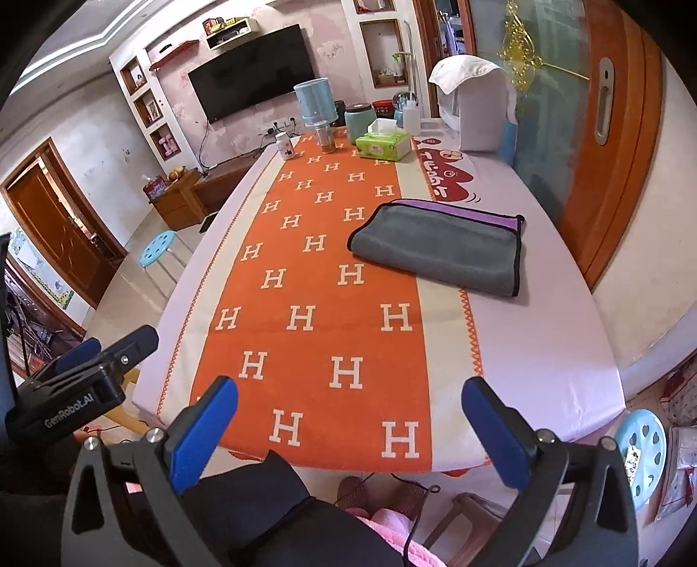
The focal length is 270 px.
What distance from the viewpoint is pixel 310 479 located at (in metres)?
0.879

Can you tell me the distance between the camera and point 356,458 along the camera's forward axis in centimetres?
27.7

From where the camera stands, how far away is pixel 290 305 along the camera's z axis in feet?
1.436

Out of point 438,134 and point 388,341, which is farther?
point 438,134

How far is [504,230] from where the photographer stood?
1.400 feet

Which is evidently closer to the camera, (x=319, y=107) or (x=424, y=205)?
(x=424, y=205)

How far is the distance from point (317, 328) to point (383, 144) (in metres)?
0.549

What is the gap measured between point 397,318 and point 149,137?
314.4cm

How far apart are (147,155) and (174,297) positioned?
3.402 meters

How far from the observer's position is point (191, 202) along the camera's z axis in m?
2.168

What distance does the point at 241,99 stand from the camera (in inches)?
67.74

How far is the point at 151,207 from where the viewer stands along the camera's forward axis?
9.449ft

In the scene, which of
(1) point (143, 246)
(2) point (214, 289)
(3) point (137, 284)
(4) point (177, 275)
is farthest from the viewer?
(1) point (143, 246)

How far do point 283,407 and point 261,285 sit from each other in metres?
0.242

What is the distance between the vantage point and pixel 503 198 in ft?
1.646

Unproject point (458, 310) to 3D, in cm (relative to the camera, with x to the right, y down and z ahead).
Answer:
(15.8, 1.6, 36.6)

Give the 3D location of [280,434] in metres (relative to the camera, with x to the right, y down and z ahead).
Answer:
(-0.091, 0.177, 0.311)
